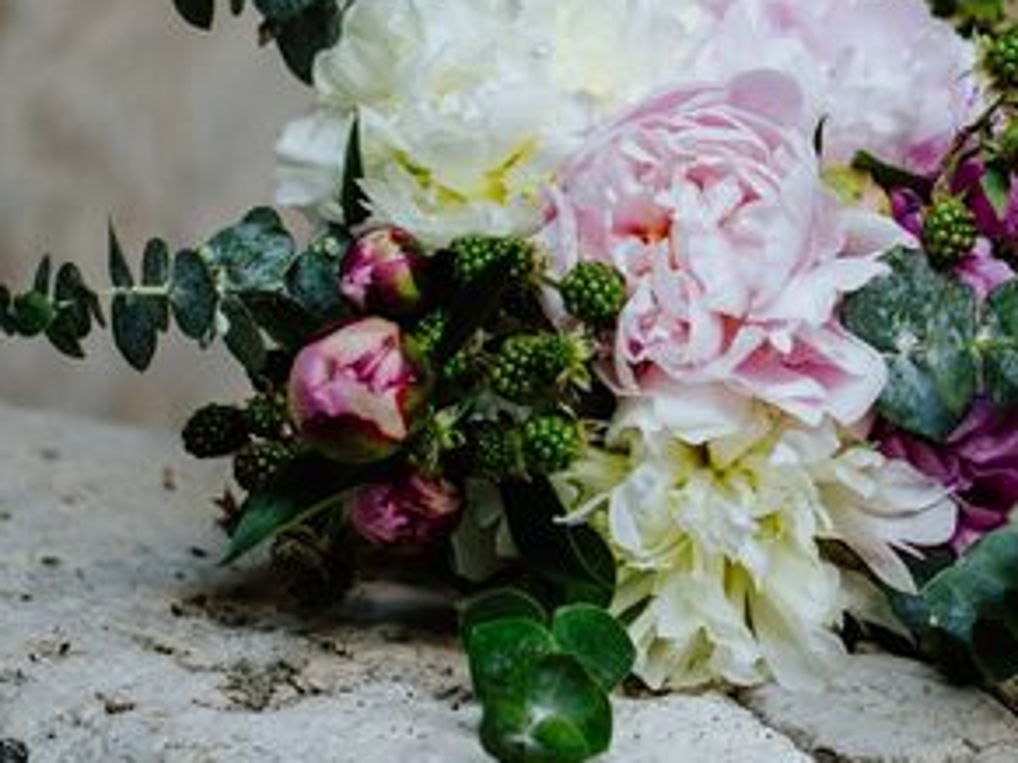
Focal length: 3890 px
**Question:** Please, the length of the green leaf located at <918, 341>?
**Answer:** 2.0 inches

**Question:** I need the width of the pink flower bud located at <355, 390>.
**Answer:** 1.5 inches

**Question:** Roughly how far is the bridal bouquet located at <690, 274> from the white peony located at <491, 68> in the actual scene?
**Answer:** 3.2 inches

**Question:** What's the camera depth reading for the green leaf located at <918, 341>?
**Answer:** 40.8 inches

